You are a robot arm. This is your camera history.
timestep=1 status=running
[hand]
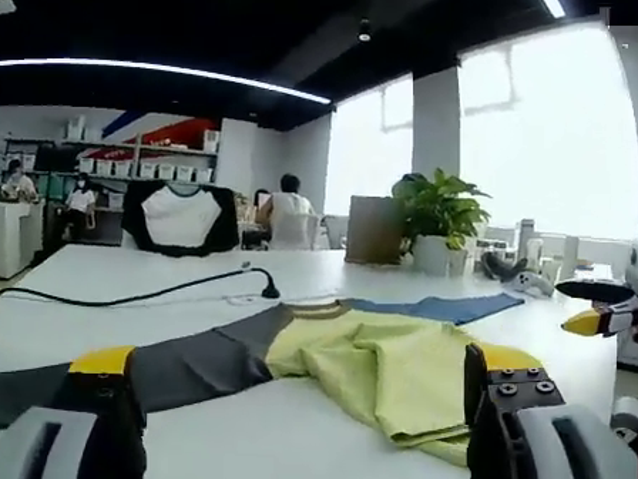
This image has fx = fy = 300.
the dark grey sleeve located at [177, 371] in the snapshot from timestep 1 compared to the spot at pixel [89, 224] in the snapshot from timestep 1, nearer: the dark grey sleeve located at [177, 371] in the snapshot from timestep 1
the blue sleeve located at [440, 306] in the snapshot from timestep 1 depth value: 57.4 cm
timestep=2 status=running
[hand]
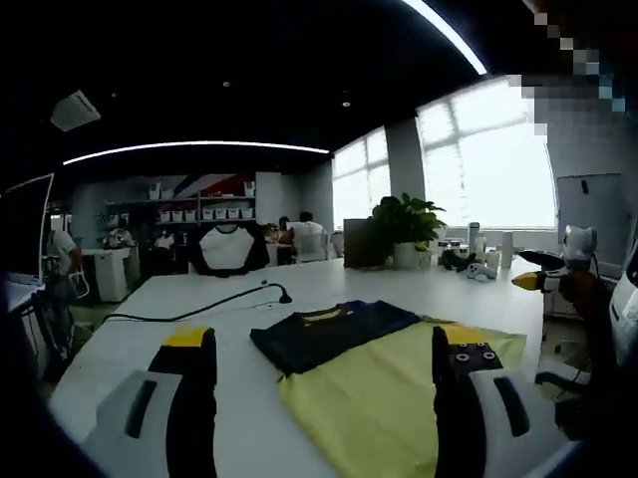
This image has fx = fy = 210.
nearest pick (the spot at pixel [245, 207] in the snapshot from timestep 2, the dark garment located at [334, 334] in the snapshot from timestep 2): the dark garment located at [334, 334] in the snapshot from timestep 2
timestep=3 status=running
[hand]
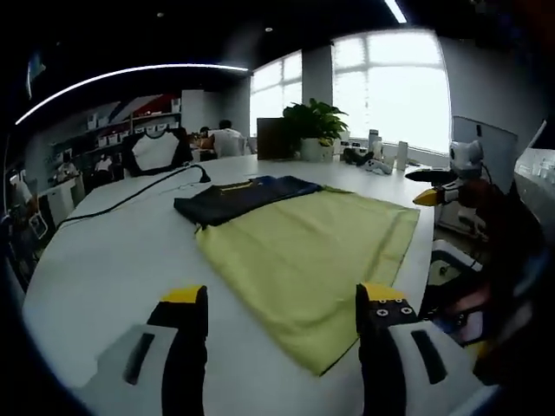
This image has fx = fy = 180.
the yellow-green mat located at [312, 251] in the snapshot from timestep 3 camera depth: 21.3 cm
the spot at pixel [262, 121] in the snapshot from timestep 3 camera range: 98.5 cm
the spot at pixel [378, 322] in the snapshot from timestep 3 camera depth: 6.1 cm
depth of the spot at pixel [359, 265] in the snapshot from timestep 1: 105.0 cm
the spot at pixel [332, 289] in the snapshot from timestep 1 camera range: 69.0 cm
